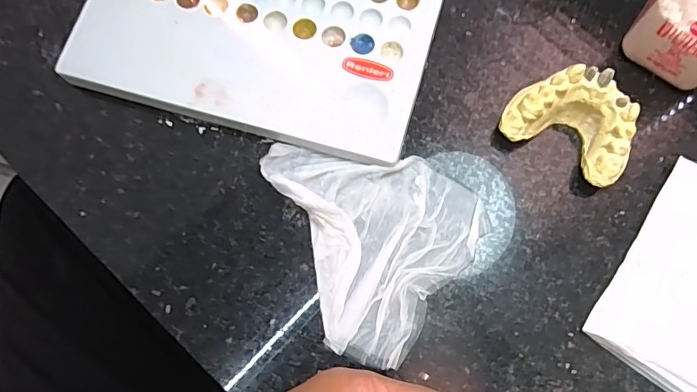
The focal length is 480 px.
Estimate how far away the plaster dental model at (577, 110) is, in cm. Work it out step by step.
Edge pixels: (509, 101), (627, 165)
Actual size ≈ 5.8 cm
Apparent size = √((627 - 509)² + (165 - 101)²) = 134 px
Depth = focal length × actual size / apparent size = 480 × 5.8 / 134 = 20.8 cm
